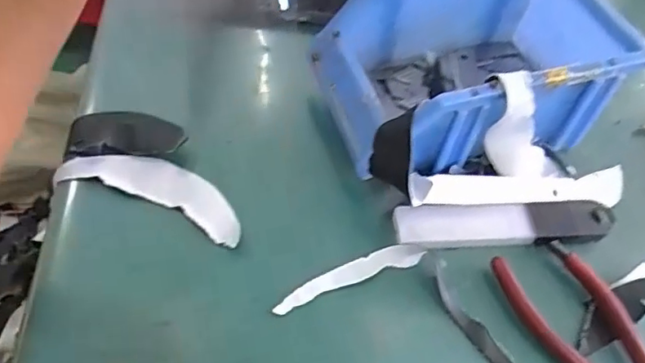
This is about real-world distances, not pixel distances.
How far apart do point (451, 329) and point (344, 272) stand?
6.6cm

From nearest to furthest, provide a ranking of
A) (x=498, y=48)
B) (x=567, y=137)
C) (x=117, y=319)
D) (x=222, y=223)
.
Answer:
(x=117, y=319)
(x=222, y=223)
(x=567, y=137)
(x=498, y=48)

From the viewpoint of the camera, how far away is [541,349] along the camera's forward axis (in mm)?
311

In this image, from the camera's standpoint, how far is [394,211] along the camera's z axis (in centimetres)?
35.1

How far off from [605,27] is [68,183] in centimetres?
42.2

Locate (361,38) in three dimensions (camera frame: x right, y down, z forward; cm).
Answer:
(2.7, -10.2, 40.3)

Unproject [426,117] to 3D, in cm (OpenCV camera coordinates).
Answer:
(5.7, -3.6, 31.9)

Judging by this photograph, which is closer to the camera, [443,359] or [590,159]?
[443,359]

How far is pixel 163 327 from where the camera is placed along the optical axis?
299 mm

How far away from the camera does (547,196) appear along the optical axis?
0.364 m

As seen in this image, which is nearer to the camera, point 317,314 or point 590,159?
point 317,314

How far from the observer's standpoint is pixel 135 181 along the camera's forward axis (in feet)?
1.149

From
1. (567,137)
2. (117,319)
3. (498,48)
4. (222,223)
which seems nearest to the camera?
(117,319)

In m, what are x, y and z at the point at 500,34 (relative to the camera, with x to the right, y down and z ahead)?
(0.137, -0.115, 0.454)

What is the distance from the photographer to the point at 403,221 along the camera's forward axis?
1.131 feet

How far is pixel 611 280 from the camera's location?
1.109 ft

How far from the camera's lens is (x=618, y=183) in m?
0.386

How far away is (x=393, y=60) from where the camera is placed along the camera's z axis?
0.430 m

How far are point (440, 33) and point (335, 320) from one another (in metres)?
0.233

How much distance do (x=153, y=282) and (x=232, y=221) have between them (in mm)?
60

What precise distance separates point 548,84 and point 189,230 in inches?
8.91

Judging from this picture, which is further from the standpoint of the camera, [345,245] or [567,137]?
[567,137]

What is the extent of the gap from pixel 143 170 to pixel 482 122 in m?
0.213
